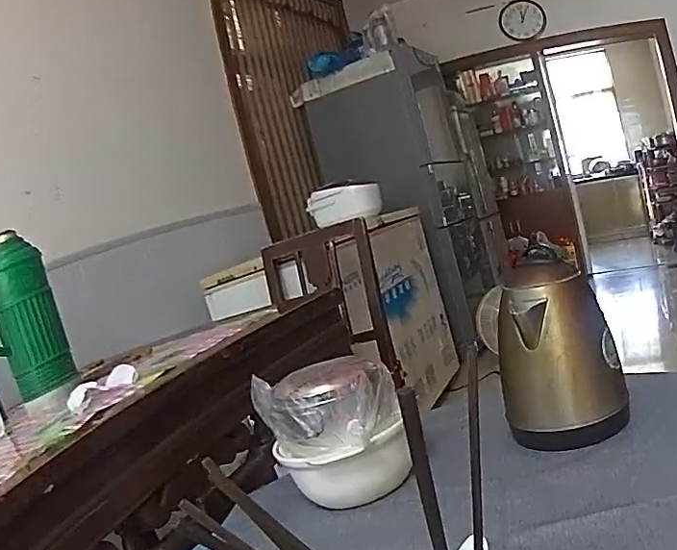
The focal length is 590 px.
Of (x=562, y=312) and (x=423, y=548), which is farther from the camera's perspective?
(x=562, y=312)

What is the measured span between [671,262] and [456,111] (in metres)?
2.122

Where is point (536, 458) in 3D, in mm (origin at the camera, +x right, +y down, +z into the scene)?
(233, 215, 648)

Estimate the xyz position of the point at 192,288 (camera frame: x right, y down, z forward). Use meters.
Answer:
(-0.594, 0.031, 2.380)

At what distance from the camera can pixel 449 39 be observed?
4.688m

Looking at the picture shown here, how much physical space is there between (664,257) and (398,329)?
10.377 ft

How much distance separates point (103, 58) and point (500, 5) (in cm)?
341.0

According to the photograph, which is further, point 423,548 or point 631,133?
point 631,133

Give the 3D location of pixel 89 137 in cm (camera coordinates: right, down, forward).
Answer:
(-93.4, -55.7, 204.3)

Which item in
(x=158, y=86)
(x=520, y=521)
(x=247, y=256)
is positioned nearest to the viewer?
(x=520, y=521)

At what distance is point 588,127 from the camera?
461.8 centimetres

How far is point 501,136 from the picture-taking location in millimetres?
4699

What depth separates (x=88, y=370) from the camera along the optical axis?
148.4 cm

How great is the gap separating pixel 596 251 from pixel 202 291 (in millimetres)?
3603

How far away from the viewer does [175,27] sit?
8.403ft

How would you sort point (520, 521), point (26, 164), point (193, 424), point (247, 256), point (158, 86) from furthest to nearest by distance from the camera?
point (247, 256)
point (158, 86)
point (26, 164)
point (193, 424)
point (520, 521)

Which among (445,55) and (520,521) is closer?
(520,521)

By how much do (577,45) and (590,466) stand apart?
14.782 ft

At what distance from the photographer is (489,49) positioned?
457.2cm

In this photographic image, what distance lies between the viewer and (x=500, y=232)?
4141mm

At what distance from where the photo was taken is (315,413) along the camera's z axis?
0.674 m

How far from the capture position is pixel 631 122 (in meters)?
4.437

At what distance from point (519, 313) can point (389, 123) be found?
8.690 feet
